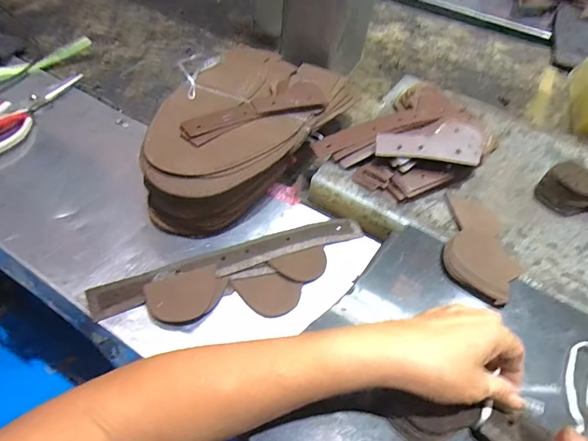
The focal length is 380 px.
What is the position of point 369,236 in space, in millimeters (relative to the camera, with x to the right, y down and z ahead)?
(89, 19, 445)

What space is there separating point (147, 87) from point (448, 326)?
1.847ft

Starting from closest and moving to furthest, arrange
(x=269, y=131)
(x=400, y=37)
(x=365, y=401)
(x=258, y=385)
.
(x=258, y=385) → (x=365, y=401) → (x=269, y=131) → (x=400, y=37)

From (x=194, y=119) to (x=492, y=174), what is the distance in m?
0.377

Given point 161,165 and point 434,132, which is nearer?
point 161,165

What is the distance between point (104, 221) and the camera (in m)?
0.429

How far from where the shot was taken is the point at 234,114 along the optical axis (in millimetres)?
455

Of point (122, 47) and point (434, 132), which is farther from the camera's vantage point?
point (122, 47)

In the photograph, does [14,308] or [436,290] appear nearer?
[436,290]

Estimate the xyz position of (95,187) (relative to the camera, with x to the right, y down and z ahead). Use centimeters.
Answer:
(-24.8, -4.1, 47.5)

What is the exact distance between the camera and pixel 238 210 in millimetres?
437

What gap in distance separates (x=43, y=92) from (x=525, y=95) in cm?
79.6

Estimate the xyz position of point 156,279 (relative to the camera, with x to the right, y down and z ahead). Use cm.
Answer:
(-13.7, 6.0, 38.0)

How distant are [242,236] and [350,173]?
15.1 cm

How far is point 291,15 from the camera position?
0.585m

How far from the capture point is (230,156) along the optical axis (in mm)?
407

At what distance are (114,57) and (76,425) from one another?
61.8cm

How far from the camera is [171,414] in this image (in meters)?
0.227

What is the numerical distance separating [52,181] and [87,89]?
0.667ft

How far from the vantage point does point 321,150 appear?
473mm

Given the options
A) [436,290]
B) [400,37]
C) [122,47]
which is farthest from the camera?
[400,37]

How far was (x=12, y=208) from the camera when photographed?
1.396 ft

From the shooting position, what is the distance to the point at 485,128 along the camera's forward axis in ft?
1.819
